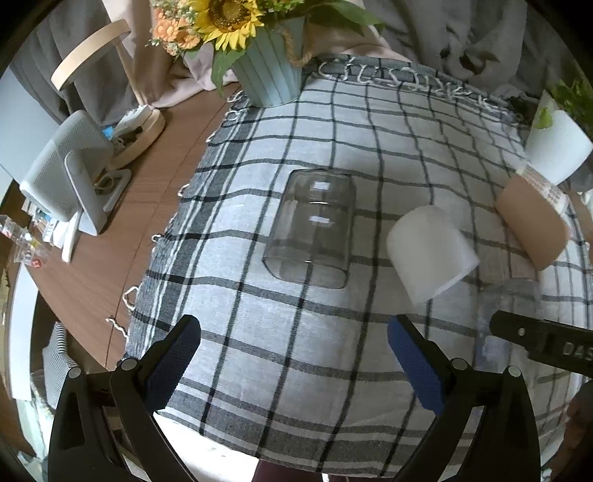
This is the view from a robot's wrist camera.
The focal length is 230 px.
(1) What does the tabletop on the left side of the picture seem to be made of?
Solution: Brown wood
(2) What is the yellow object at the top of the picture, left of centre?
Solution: It is a sunflower in a vase.
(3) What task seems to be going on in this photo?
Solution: A gripper seems to be getting ready to pick up or move one of the items on the table.
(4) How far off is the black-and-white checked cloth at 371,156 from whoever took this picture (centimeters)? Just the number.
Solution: 26.0
